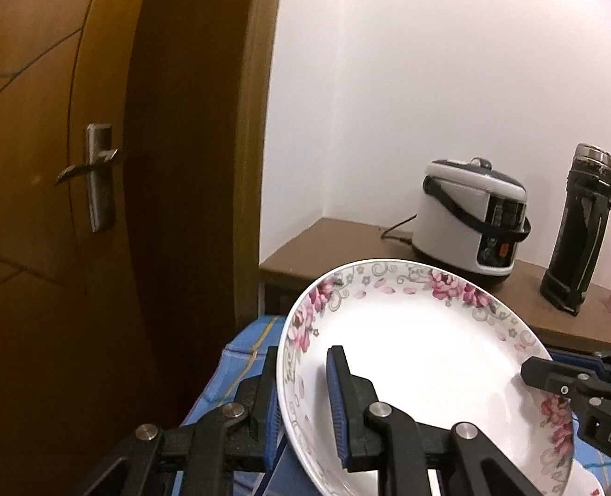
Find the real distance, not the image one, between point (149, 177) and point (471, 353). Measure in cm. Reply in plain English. In the real scene, point (149, 177) and point (471, 353) are separated by 42.9 cm, point to point.
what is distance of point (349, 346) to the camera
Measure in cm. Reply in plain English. Point (349, 346) has a depth from the camera of 14.1 cm.
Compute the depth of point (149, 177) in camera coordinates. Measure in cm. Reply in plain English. The camera is separated from point (149, 177) by 36.2 cm.
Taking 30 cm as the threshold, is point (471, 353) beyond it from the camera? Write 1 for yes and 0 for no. 0
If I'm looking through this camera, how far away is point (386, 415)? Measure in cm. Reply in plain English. From where the picture was taken, point (386, 415) is about 6.8 cm away.
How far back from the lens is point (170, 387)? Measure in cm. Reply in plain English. In camera coordinates, point (170, 387) has a depth of 50.0 cm.
